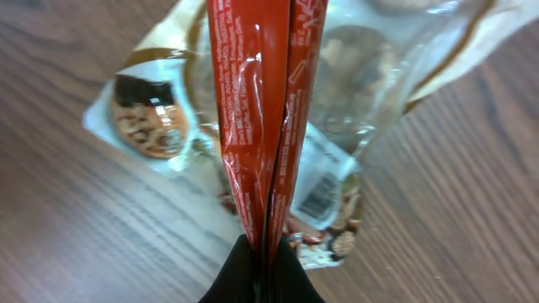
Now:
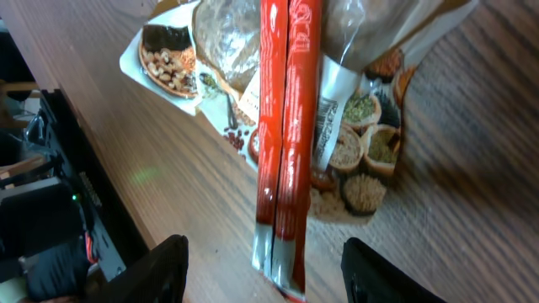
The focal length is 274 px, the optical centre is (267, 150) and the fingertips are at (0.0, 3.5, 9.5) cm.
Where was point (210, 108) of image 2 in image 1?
[201, 173]
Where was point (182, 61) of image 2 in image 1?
[157, 118]
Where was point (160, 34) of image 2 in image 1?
[133, 87]
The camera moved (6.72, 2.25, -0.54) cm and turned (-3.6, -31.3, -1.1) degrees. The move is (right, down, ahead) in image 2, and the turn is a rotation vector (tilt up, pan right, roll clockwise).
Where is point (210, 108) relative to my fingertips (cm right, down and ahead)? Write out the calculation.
In image 1: (201, 173)
Lens distortion: small
Corrected for the turn = (201, 173) rotated by (3.6, 31.3, 1.1) degrees = (354, 156)
Disparity in x = 354 - 210 = 144 px
Pixels from centre = 354 - 267 = 87 px
Depth = (focal length * move right - pixels from centre * move ahead) / disparity = (274 * 6.72 - 87 * (-0.54)) / 144 = (1841.28 - (-46.98)) / 144 = 1888.26 / 144 = 13.1 cm
Right of the camera = (x - centre x) * depth / focal length = (210 - 267) * 13.1 / 274 = -2.7 cm
Down from the camera = (y - centre y) * depth / focal length = (108 - 150) * 13.1 / 274 = -2.0 cm
From the fingertips = (right, down, depth) - fingertips = (-2.7, -2.0, 13.1) - (0.0, 3.5, 9.5) = (-2.7, -5.5, 3.6) cm
If I closed now, would that point be between the fingertips? no
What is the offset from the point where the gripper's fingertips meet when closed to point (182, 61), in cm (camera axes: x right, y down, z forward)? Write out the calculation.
In image 1: (157, 118)
Lens distortion: small
Corrected for the turn = (157, 118) rotated by (3.6, 31.3, 1.1) degrees = (313, 102)
Disparity in x = 313 - 182 = 131 px
Pixels from centre = 313 - 267 = 46 px
Depth = (focal length * move right - pixels from centre * move ahead) / disparity = (274 * 6.72 - 46 * (-0.54)) / 131 = (1841.28 - (-24.84)) / 131 = 1866.12 / 131 = 14.2 cm
Right of the camera = (x - centre x) * depth / focal length = (182 - 267) * 14.2 / 274 = -4.4 cm
Down from the camera = (y - centre y) * depth / focal length = (61 - 150) * 14.2 / 274 = -4.6 cm
From the fingertips = (right, down, depth) - fingertips = (-4.4, -4.6, 14.2) - (0.0, 3.5, 9.5) = (-4.4, -8.1, 4.7) cm
If I closed now, would that point be between the fingertips? no
